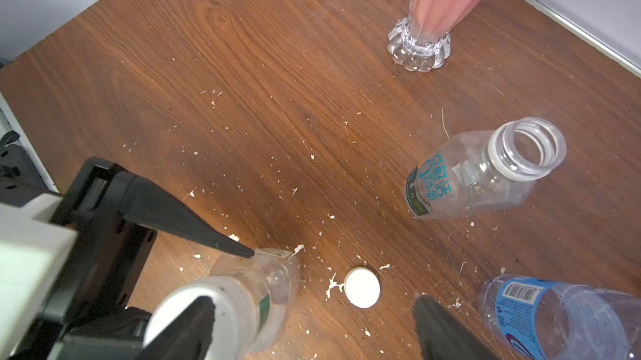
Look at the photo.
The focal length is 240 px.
- How far does the arm still need to advance before the fingertips are even with the loose white cap (m)? Number only.
= 0.140
- From the jaws, how far left or right is the dark-labelled bottle near <472, 177> (m)? Number only. Use signs: + is right.
= 0.131
- How far left/right, up/down and in/out from the fingertips is the blue-labelled bottle near <563, 331> (m)? Number only. Use signs: + is right and up and forward.
= 0.185, -0.087, 0.047
- Do we move right or left to line up with the loose white cap?
= right
